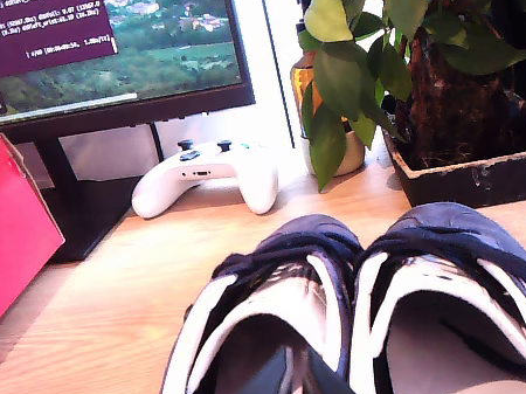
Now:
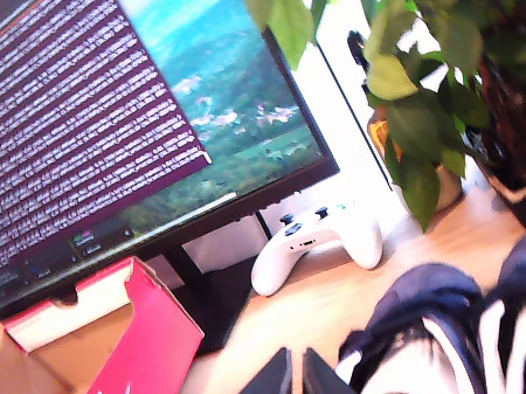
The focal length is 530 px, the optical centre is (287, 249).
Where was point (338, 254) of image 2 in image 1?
[230, 194]
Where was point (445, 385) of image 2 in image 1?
[315, 317]
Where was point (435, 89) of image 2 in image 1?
[366, 49]
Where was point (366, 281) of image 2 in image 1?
[252, 224]
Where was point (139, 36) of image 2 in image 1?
out of view
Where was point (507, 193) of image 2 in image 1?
[406, 169]
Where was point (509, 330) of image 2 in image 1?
[385, 279]
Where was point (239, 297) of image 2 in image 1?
[113, 213]
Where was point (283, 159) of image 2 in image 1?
[198, 72]
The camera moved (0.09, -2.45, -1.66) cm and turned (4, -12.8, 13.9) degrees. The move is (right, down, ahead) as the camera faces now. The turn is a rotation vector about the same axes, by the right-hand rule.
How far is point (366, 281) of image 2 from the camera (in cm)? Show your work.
Match in image 1: (252, 224)
Lens distortion: small
With the camera's turn undone = (252, 224) rotated by (-4, 12.8, -13.9) degrees = (369, 256)
Disparity in y = 256 - 281 = -25 px
Pixels from centre = 256 - 249 = 7 px
Depth = (focal length · move down - pixels from centre · move ahead) / disparity = (530 · (-2.45) - 7 · (-1.66)) / (-25) = (-1298.5 - (-11.62)) / (-25) = -1286.88 / (-25) = 51.5 cm
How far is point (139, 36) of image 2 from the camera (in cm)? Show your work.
Match in image 1: out of view, so can't triangulate
Depth by eye ≈ 44.8 cm
